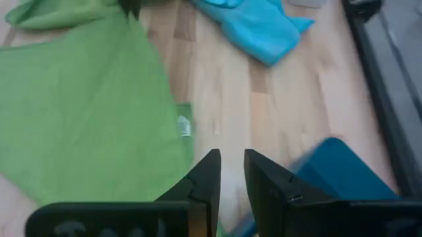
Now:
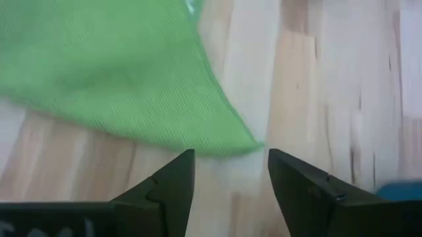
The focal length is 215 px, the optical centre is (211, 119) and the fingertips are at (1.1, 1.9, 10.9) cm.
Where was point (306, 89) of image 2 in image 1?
[271, 125]
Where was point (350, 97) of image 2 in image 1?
[297, 126]
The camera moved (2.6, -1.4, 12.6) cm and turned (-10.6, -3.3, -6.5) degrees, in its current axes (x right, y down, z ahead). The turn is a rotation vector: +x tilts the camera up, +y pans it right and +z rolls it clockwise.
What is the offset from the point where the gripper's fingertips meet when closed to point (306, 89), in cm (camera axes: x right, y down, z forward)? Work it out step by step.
Match in image 1: (271, 125)
Lens distortion: small
Without the rotation = (271, 125) rotated by (10.6, 3.3, 6.5) degrees = (286, 92)
Parallax in x = 286 - 306 = -20 px
Pixels from centre = 286 - 211 = 75 px
Depth = (focal length * move right - pixels from centre * move ahead) / parallax = (215 * 2.6 - 75 * 12.6) / (-20) = (559 - 945) / (-20) = -386 / (-20) = 19.3 cm
Right of the camera = (x - centre x) * depth / focal length = (306 - 211) * 19.3 / 215 = 8.5 cm
Down from the camera = (y - centre y) * depth / focal length = (89 - 119) * 19.3 / 215 = -2.7 cm
Offset = (right, down, depth) - fingertips = (8.5, -2.7, 19.3) - (1.1, 1.9, 10.9) = (7.4, -4.6, 8.4) cm
Would the fingertips close on that exact spot? no
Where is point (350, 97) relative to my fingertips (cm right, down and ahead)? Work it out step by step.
Match in image 1: (297, 126)
Lens distortion: small
Without the rotation = (297, 126) rotated by (10.6, 3.3, 6.5) degrees = (313, 97)
Parallax in x = 313 - 350 = -37 px
Pixels from centre = 313 - 211 = 102 px
Depth = (focal length * move right - pixels from centre * move ahead) / parallax = (215 * 2.6 - 102 * 12.6) / (-37) = (559 - 1285.2) / (-37) = -726.2 / (-37) = 19.6 cm
Right of the camera = (x - centre x) * depth / focal length = (350 - 211) * 19.6 / 215 = 12.7 cm
Down from the camera = (y - centre y) * depth / focal length = (97 - 119) * 19.6 / 215 = -2.0 cm
Offset = (right, down, depth) - fingertips = (12.7, -2.0, 19.6) - (1.1, 1.9, 10.9) = (11.6, -3.9, 8.7) cm
Would the fingertips close on that exact spot? no
